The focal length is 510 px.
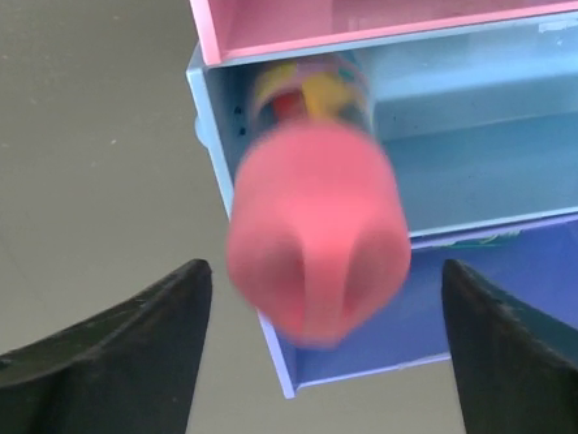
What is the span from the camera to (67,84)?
0.714 ft

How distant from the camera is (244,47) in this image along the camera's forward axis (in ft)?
0.457

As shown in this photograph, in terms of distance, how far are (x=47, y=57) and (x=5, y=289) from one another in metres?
0.134

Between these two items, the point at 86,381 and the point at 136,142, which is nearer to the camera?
the point at 86,381

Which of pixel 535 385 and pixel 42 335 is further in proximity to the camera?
pixel 42 335

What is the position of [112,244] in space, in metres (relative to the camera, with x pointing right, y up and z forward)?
(-0.088, -0.014, 0.267)

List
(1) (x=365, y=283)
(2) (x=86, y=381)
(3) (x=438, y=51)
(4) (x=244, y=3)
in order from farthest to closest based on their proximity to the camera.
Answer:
(3) (x=438, y=51)
(4) (x=244, y=3)
(1) (x=365, y=283)
(2) (x=86, y=381)

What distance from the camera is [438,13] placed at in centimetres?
14.1

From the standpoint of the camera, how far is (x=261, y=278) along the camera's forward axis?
0.109 meters

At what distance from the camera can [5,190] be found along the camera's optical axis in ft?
0.808

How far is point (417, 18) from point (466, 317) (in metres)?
0.083

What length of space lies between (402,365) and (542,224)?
9.0 centimetres

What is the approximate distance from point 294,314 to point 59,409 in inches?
2.02

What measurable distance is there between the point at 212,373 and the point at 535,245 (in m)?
0.210

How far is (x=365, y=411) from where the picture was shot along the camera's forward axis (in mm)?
367

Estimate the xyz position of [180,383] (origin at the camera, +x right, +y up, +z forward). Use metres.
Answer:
(-0.025, -0.038, 0.122)

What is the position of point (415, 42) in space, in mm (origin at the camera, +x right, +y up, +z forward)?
(53, 73, 207)

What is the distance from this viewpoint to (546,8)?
13.4cm

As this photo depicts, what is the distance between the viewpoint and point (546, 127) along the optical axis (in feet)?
0.727

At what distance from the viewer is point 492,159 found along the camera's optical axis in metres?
0.209

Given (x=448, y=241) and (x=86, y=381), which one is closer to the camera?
(x=86, y=381)

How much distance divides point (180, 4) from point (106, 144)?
72 millimetres

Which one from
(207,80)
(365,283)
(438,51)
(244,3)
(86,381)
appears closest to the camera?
(86,381)
